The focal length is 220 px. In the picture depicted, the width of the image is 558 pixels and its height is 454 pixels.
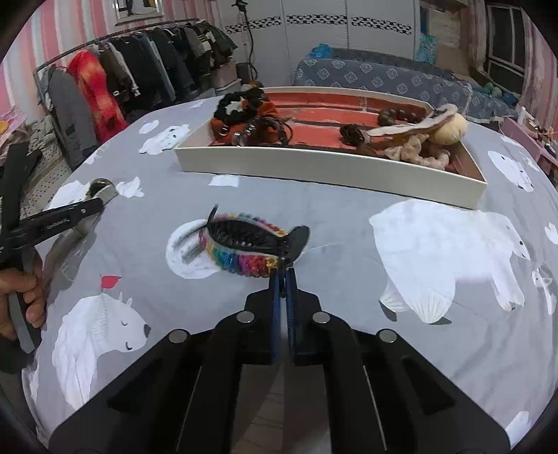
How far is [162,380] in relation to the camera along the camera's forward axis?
0.044m

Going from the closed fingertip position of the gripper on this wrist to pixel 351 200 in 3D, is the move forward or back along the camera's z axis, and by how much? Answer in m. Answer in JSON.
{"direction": "forward", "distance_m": 0.045}

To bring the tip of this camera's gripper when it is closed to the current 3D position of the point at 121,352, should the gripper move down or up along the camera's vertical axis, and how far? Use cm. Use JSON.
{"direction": "down", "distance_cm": 5.6}

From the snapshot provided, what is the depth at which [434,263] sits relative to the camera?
0.123m

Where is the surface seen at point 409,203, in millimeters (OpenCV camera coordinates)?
(116, -17, 165)

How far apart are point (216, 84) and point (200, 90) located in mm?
414

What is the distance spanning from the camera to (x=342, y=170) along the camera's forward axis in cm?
17.5

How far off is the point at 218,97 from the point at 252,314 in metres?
0.530

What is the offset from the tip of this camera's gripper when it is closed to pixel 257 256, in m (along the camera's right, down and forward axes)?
(-0.014, -0.016, -0.002)

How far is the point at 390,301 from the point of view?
11.3 cm

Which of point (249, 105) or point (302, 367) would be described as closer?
point (302, 367)

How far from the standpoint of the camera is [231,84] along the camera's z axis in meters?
2.443

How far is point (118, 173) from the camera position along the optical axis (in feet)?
0.908

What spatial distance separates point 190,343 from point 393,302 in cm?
11.3

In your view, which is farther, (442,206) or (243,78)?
(243,78)

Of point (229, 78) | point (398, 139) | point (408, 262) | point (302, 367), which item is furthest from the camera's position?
point (229, 78)

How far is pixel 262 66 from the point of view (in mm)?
2742

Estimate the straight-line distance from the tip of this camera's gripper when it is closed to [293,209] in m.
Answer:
0.068

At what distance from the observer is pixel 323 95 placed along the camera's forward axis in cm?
33.0

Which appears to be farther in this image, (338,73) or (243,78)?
(243,78)

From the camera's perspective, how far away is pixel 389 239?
0.144m

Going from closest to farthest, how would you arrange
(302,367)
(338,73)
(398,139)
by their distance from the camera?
1. (302,367)
2. (398,139)
3. (338,73)

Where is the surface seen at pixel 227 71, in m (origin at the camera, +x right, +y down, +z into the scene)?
(-0.676, -1.997, 2.292)

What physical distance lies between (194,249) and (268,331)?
0.356ft

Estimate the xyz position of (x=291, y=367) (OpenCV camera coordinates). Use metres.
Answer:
(0.007, 0.077, 0.096)

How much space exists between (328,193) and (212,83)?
2.784m

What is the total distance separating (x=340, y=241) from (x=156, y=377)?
0.137 metres
